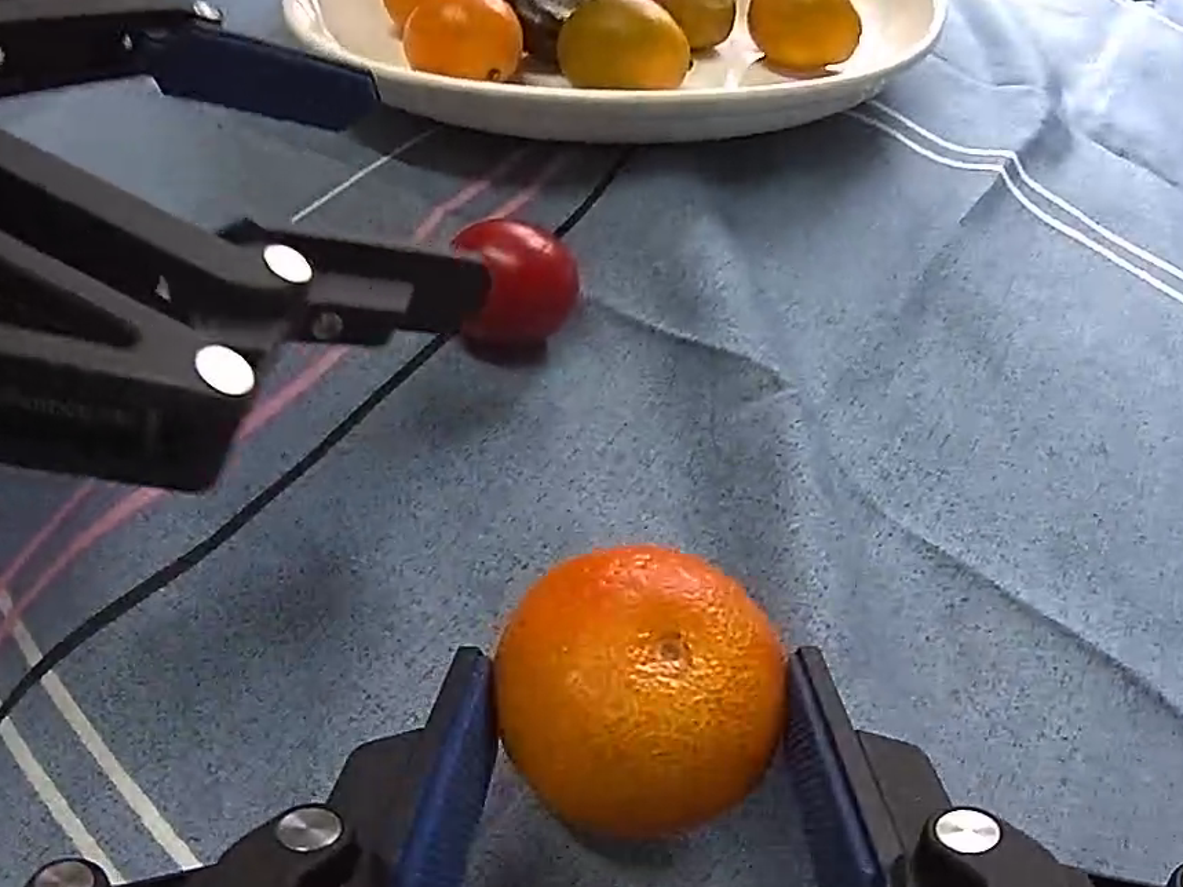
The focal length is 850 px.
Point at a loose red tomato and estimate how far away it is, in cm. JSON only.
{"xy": [521, 299], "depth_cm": 18.4}
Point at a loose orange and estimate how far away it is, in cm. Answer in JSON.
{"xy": [639, 690], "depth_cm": 10.6}
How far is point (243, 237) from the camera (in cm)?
11.5
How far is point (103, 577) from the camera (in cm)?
15.1
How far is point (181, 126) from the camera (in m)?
0.26
